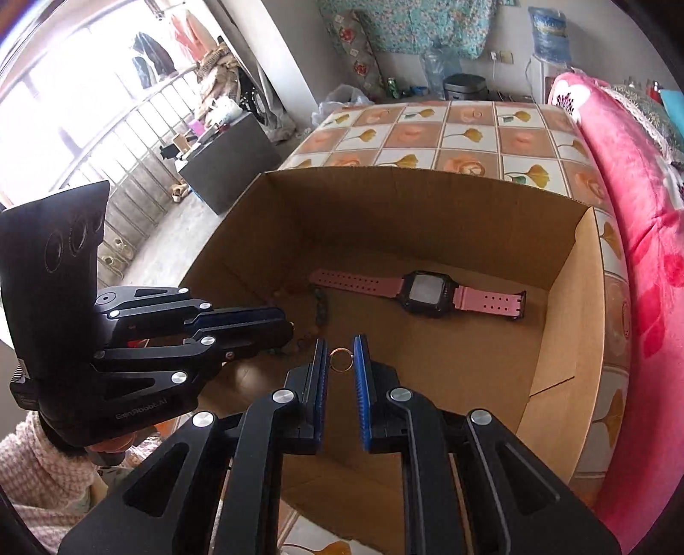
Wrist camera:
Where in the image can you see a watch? column 421, row 290
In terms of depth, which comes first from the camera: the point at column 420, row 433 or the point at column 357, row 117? When the point at column 420, row 433 and the point at column 357, row 117 are compared by distance to the camera, the closer is the point at column 420, row 433.
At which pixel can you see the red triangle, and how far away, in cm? I can't spot any red triangle.
